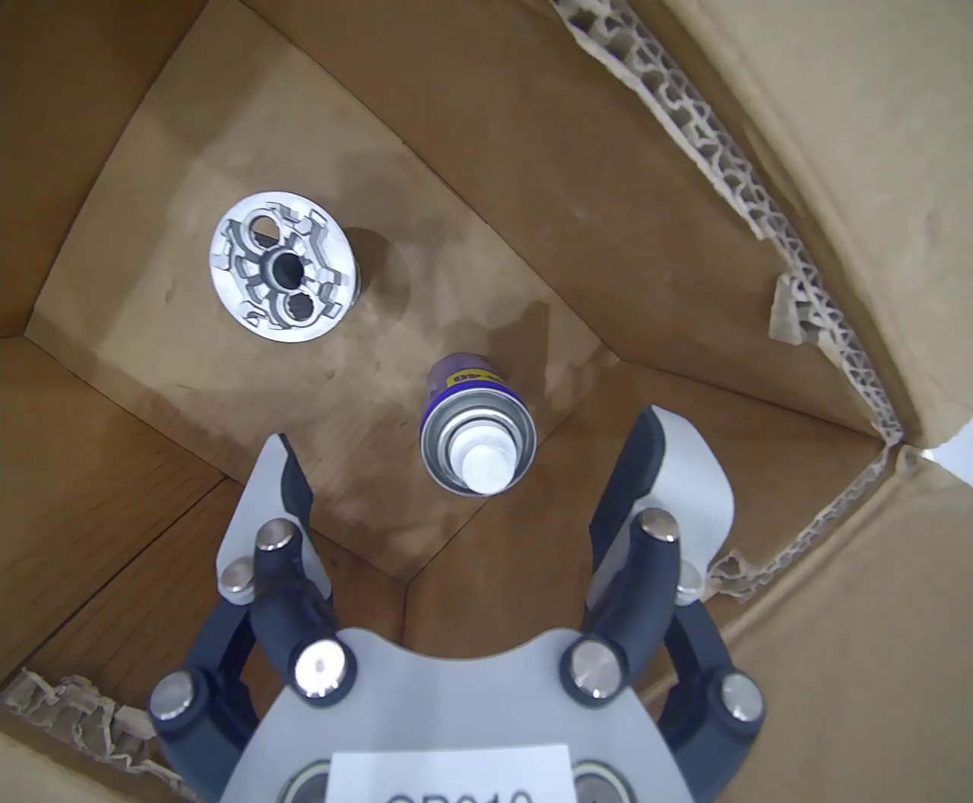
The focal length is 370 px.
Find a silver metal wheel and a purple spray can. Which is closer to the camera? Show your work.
Silver metal wheel: at (283, 267), depth ≈ 14.9 cm
Purple spray can: at (478, 436), depth ≈ 12.1 cm
Depths: 12.1 < 14.9
Closer to the camera: purple spray can
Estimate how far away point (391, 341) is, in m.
0.216
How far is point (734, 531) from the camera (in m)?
0.106
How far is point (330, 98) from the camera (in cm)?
17.5
